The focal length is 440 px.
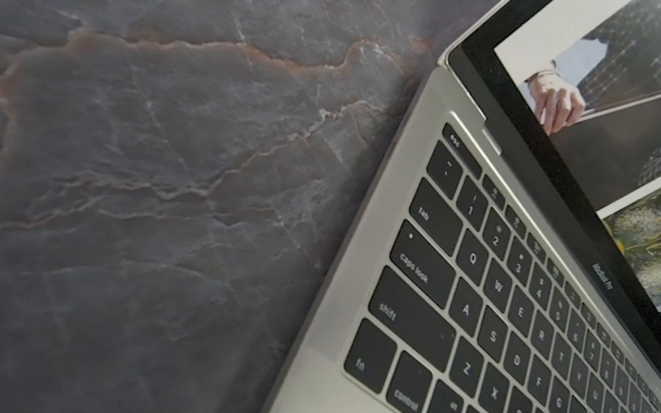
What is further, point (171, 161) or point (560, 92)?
point (560, 92)

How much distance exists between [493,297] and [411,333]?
5.0 centimetres

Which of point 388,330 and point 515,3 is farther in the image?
point 515,3

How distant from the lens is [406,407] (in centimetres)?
13.4

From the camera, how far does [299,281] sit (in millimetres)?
130

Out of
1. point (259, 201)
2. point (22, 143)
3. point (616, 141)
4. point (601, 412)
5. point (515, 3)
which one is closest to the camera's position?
point (22, 143)

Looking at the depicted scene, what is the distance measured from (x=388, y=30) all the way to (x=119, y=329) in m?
0.137

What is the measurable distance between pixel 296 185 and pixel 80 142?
0.182 feet

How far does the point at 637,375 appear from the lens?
0.246 metres

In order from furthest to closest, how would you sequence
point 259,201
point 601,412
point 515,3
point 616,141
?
point 601,412
point 616,141
point 515,3
point 259,201

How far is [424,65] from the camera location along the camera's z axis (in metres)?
0.187

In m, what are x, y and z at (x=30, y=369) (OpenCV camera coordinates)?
(-0.060, 0.031, 0.091)

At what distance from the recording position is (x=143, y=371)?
101mm

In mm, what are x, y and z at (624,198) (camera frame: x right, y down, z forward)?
(144, -3, 203)

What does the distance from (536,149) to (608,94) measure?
0.034 metres

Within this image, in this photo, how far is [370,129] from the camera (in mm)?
160

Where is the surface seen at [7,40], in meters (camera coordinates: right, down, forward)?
(-0.067, -0.032, 0.102)

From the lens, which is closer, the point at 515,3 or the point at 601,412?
the point at 515,3

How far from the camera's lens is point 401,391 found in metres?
0.134

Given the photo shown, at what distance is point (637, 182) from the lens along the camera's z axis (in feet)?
0.648

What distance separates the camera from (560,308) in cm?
20.4

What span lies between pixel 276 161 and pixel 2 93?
6.3cm

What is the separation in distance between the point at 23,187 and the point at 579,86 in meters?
0.189
